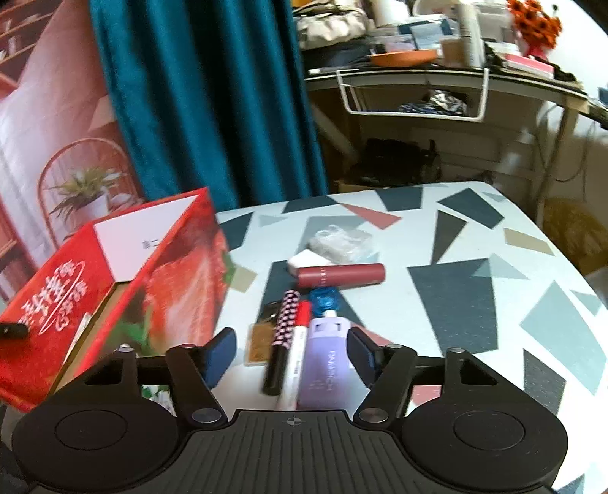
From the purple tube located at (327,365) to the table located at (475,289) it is 19.8 cm.
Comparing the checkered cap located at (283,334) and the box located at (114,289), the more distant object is the box.
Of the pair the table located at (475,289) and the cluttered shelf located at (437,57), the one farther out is the cluttered shelf.
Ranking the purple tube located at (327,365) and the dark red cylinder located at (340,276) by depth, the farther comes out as the dark red cylinder.
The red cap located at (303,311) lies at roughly 29.7 cm from the camera.
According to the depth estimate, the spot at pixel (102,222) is 37.0 cm from the camera.
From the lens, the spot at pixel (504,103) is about 68.0 cm away.
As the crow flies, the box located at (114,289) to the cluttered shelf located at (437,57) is 79.5 cm.
